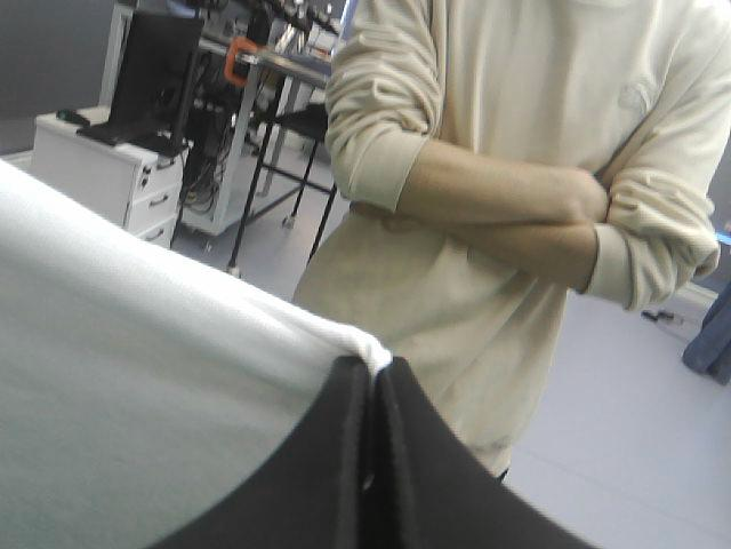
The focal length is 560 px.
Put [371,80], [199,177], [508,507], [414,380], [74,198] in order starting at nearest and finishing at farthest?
[508,507] → [414,380] → [371,80] → [74,198] → [199,177]

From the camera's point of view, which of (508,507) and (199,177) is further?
(199,177)

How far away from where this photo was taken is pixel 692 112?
1.685ft

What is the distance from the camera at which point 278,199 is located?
2.930 metres

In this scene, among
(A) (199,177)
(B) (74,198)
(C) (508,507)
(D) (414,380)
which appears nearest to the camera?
(C) (508,507)

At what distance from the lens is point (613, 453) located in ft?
7.451

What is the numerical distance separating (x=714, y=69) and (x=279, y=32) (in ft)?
6.666

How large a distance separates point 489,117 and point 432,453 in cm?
49.7

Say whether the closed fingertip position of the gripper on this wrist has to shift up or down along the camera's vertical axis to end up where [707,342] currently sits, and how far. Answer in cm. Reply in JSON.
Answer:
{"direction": "down", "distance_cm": 49.1}

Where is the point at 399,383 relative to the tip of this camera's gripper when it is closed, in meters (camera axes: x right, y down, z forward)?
(0.005, -0.007, -0.019)

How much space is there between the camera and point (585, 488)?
2.018m

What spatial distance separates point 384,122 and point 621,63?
224mm

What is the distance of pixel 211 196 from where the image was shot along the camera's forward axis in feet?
8.659

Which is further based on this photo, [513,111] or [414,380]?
[513,111]

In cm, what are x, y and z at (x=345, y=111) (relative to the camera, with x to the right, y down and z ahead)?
(-1.7, -12.6, 52.1)

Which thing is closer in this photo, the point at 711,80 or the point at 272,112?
the point at 711,80

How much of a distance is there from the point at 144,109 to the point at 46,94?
4.869 feet

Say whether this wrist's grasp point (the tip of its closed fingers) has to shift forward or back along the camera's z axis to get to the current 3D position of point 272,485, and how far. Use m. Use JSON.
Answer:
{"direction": "back", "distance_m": 0.050}

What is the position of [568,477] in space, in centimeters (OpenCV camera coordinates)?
(73.4, 82.4, 204.5)

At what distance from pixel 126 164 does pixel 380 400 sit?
1.920 m

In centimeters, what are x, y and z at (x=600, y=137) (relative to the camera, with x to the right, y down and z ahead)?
(22.2, -10.4, 53.5)

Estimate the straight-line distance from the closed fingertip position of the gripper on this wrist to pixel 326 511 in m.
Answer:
0.057

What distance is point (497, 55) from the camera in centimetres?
52.8

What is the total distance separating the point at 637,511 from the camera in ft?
6.569

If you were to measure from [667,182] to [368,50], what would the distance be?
289 mm

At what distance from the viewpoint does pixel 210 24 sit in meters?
2.327

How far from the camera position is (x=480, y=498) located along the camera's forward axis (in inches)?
2.76
